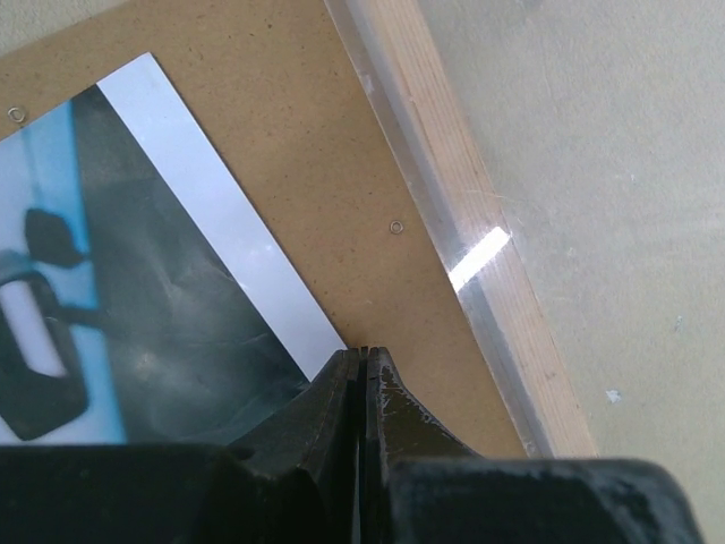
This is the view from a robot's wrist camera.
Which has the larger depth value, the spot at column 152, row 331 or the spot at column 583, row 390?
spot at column 583, row 390
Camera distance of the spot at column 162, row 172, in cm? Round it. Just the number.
14
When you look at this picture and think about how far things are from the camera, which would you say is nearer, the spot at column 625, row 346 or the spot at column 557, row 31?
spot at column 557, row 31
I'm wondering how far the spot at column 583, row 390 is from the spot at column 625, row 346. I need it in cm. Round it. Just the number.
2
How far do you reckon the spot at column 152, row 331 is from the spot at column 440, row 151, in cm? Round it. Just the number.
10
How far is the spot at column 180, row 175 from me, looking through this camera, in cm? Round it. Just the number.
14
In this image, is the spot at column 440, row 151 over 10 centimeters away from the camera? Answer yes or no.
Yes.
